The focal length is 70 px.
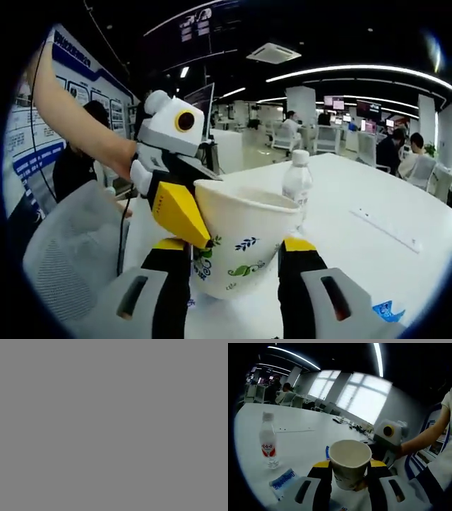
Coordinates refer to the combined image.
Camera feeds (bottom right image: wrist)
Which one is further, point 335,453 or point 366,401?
point 366,401

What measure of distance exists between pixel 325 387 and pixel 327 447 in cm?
367.1

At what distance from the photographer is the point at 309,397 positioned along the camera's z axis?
11.762 feet

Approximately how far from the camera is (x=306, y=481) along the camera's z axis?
5.1cm

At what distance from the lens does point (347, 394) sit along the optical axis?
2686mm

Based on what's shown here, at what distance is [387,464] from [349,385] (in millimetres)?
3138

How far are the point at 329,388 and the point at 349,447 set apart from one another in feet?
12.003

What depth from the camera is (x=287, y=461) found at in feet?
0.599

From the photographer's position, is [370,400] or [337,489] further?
[370,400]

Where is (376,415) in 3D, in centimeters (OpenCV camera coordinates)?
(98.4, -47.2, 231.0)

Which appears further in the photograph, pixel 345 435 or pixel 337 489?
pixel 345 435

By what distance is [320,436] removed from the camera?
19.31 inches

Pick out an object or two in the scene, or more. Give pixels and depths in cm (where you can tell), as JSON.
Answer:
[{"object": "blue-printed packet", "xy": [283, 480]}, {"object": "white counter", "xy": [301, 423], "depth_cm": 50.8}, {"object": "water bottle", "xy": [268, 440]}, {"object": "paper cup", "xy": [349, 463]}]

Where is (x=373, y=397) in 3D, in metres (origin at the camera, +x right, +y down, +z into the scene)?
(0.914, -1.136, 2.321)

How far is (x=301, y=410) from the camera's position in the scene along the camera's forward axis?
32.54 inches

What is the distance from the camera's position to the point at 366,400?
2433mm

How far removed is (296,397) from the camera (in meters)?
2.441

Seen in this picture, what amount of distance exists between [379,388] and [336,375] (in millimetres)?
2201
